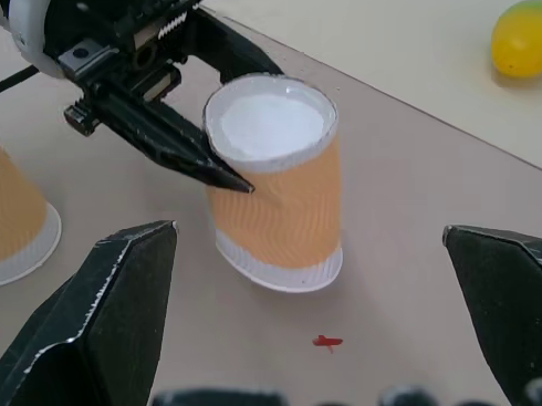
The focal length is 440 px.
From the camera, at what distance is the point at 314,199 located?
20.1 cm

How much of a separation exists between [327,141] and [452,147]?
0.727 feet

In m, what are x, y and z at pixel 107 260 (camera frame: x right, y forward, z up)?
(-0.027, 0.071, -0.009)

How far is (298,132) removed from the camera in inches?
7.44

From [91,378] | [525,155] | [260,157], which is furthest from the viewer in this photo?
[525,155]

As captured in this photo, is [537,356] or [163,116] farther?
[163,116]

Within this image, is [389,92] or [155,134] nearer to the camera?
[155,134]

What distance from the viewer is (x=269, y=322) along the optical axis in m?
0.257

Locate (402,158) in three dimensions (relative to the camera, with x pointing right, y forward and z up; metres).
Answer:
(0.108, 0.356, 0.036)

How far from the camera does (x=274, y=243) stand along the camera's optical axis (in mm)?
214

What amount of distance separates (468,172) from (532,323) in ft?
1.002

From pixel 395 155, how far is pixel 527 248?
295mm

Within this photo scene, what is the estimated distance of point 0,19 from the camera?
21.4 cm

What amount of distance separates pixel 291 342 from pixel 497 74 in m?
0.362

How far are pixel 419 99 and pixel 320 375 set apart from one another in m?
0.285

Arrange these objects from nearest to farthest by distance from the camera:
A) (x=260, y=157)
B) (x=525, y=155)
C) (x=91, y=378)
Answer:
(x=91, y=378), (x=260, y=157), (x=525, y=155)

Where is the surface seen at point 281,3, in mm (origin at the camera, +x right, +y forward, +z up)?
(13, 544, 248)

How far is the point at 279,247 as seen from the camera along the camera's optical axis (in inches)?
8.46

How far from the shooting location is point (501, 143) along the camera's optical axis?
1.220 feet

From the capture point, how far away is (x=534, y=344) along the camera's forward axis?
0.226 feet

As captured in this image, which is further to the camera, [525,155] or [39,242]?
[525,155]

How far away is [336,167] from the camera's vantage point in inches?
8.13

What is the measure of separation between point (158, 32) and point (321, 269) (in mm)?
141
